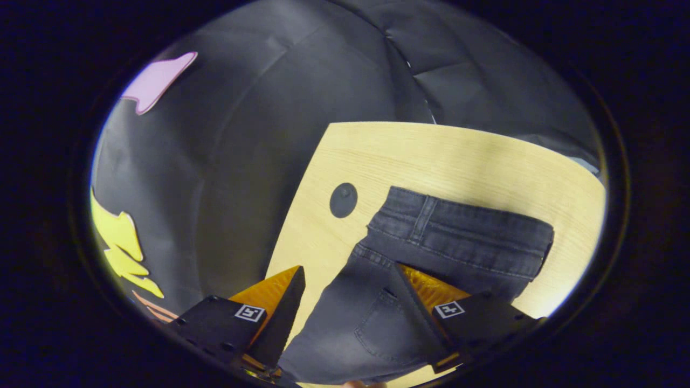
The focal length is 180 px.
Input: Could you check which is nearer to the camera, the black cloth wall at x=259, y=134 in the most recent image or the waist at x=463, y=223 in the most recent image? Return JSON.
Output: {"estimate": "waist"}
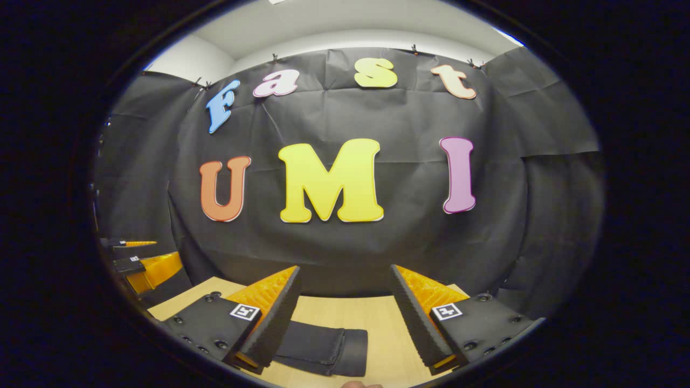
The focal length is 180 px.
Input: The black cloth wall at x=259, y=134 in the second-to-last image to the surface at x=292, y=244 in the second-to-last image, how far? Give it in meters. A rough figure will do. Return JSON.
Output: {"estimate_m": 0.25}
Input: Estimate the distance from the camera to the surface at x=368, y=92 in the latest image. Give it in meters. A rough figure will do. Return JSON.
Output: {"estimate_m": 0.60}
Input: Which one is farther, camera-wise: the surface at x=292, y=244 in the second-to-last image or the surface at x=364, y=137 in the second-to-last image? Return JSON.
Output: {"estimate": "surface at x=292, y=244 in the second-to-last image"}
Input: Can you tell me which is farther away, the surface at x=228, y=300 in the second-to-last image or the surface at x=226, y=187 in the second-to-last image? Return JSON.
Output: {"estimate": "surface at x=226, y=187 in the second-to-last image"}
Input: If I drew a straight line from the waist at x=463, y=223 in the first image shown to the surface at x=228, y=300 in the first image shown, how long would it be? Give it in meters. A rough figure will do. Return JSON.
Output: {"estimate_m": 0.18}
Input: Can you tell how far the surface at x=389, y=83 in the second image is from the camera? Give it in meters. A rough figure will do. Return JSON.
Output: {"estimate_m": 0.59}
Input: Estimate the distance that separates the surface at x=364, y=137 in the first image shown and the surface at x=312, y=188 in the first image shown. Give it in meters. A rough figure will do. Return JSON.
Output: {"estimate_m": 0.14}
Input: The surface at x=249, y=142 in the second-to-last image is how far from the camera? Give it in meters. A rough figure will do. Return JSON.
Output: {"estimate_m": 0.28}
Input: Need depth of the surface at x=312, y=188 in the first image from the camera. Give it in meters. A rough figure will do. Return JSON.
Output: {"estimate_m": 0.33}
